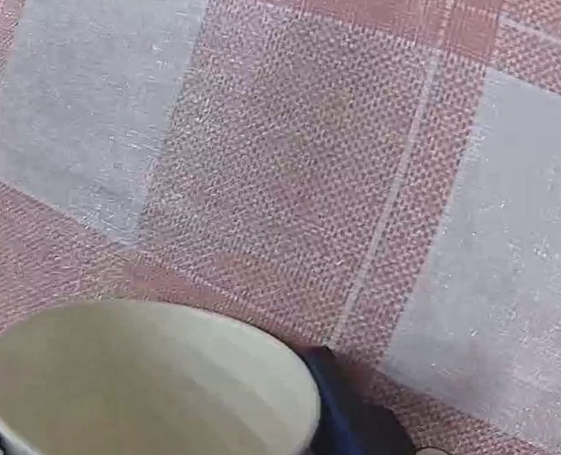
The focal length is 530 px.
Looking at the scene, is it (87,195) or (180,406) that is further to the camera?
(87,195)

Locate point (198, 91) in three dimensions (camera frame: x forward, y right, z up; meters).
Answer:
(0.131, -0.020, 0.035)

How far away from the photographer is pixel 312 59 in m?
0.120

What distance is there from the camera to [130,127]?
0.453 ft

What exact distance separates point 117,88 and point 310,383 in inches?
3.70

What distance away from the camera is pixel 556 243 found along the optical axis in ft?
0.342

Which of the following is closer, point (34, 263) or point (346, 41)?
point (346, 41)

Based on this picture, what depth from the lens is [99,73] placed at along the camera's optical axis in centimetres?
14.1

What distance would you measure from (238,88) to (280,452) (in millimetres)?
84

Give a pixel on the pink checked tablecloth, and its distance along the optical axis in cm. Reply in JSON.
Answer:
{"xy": [302, 47], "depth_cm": 12.1}

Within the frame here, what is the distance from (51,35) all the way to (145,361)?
105mm

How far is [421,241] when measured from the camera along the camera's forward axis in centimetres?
11.4

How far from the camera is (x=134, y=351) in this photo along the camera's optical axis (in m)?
0.117

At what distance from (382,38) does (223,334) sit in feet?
0.255

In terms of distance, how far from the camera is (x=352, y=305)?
12.0 centimetres

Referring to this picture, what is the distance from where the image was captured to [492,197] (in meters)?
0.109

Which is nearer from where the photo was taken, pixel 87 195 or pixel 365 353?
pixel 365 353

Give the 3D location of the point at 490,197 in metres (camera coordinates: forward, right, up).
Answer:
(0.109, 0.046, 0.006)
